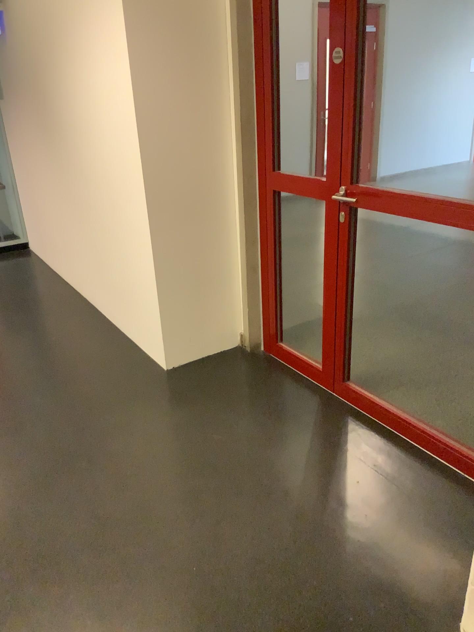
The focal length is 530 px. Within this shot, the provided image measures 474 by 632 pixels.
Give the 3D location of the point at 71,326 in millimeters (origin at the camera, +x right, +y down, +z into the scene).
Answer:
(-1181, 121, 3773)

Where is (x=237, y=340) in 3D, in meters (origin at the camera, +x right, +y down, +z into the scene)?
(0.01, 0.20, 3.27)

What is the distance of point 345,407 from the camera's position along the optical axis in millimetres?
2641

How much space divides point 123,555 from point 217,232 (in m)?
1.76

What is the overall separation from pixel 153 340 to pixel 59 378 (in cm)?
58

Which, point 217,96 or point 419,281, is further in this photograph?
point 419,281

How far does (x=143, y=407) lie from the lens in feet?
8.97

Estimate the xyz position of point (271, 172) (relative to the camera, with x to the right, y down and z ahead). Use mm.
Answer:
(185, -710, 2736)

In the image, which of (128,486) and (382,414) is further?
(382,414)

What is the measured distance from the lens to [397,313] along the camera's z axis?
369 cm

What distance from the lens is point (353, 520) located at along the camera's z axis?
1.96 meters

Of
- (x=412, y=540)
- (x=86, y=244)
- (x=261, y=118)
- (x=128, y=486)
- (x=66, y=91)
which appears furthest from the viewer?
(x=86, y=244)

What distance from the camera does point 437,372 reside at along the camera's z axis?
2.91 metres

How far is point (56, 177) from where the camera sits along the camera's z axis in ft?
13.3

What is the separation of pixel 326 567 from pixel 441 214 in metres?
1.32

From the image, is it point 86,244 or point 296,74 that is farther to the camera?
point 86,244

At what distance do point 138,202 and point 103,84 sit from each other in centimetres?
65

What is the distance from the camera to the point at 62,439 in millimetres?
2512

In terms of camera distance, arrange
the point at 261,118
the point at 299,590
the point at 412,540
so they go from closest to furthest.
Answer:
1. the point at 299,590
2. the point at 412,540
3. the point at 261,118

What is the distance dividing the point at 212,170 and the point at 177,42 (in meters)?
0.64

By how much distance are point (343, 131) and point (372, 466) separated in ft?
4.73

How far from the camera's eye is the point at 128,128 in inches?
102

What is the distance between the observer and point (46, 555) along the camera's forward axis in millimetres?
1881
